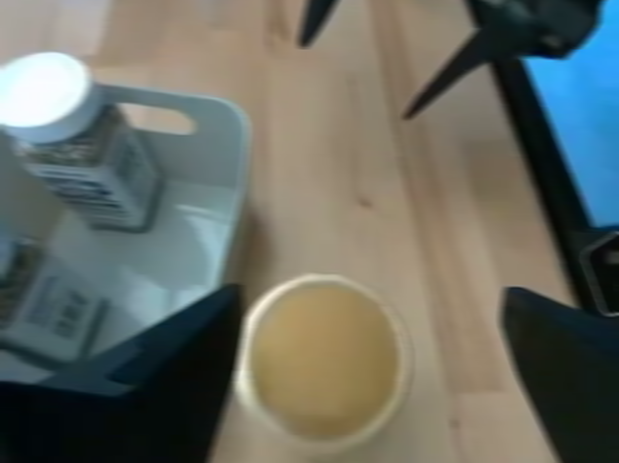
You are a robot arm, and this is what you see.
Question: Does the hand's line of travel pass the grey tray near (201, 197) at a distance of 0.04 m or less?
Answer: no

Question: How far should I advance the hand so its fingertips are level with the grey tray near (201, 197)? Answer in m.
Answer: 0.188 m

